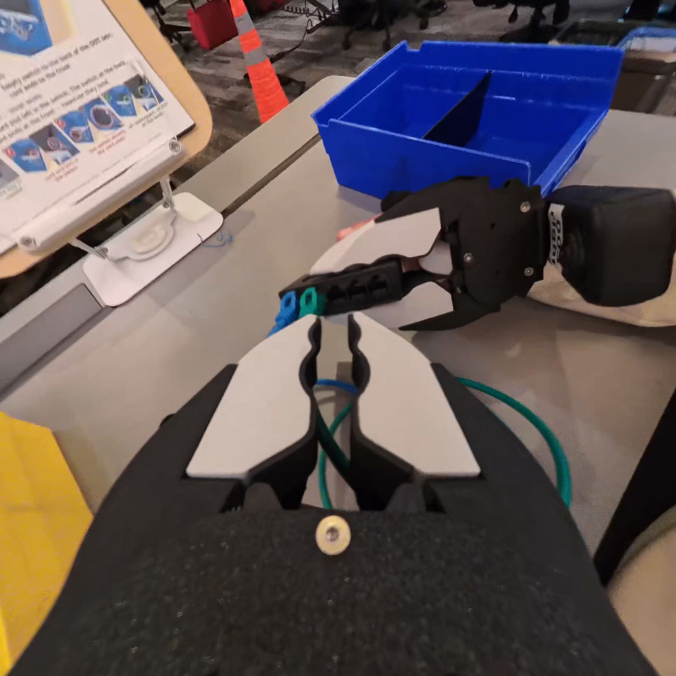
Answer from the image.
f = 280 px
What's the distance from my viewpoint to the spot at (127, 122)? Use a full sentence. The camera sees the spot at (127, 122) at a depth of 329 millimeters.
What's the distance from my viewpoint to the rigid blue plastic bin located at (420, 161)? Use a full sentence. The camera sees the rigid blue plastic bin located at (420, 161) at a depth of 319 millimeters.
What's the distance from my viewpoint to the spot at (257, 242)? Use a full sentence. The camera sees the spot at (257, 242) at a depth of 432 millimeters.
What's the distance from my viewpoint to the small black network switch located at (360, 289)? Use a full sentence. The camera sees the small black network switch located at (360, 289) at a depth of 186 millimeters.
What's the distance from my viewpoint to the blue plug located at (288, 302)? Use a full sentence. The camera sees the blue plug located at (288, 302) at a depth of 189 millimeters.
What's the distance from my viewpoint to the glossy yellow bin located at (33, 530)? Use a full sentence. The camera sees the glossy yellow bin located at (33, 530) at a depth of 217 millimeters.
